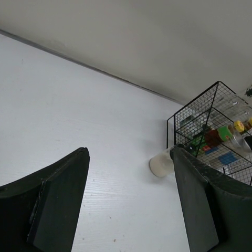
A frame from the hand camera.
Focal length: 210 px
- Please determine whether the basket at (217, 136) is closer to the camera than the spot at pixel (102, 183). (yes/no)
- no
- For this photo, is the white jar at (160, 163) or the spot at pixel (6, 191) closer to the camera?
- the spot at pixel (6, 191)
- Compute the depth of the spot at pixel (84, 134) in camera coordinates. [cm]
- 52.5 cm
